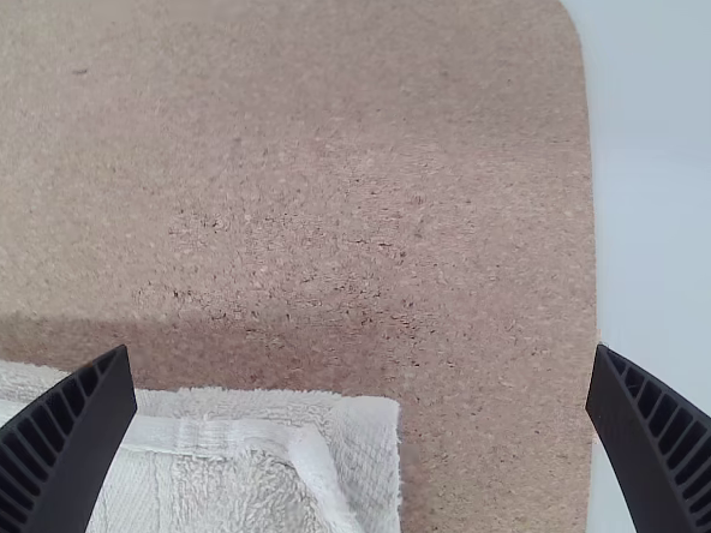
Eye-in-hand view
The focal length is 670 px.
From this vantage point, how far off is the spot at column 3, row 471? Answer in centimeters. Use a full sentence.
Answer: From the viewpoint of this photo, the spot at column 3, row 471 is 8.8 centimeters away.
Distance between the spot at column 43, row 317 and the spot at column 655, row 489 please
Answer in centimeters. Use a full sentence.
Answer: The distance separating the spot at column 43, row 317 and the spot at column 655, row 489 is roughly 18.7 centimeters.
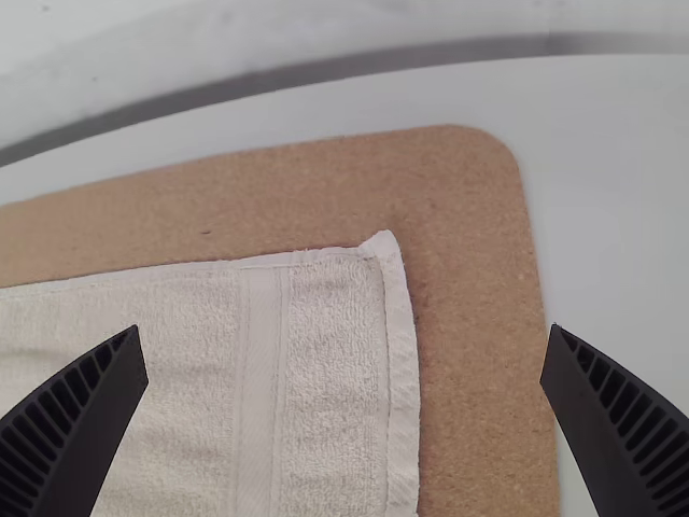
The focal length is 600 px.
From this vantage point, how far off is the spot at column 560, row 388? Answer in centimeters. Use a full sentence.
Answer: From the viewpoint of this photo, the spot at column 560, row 388 is 13.2 centimeters away.
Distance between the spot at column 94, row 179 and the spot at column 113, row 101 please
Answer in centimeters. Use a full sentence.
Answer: The distance separating the spot at column 94, row 179 and the spot at column 113, row 101 is roughly 20.5 centimeters.
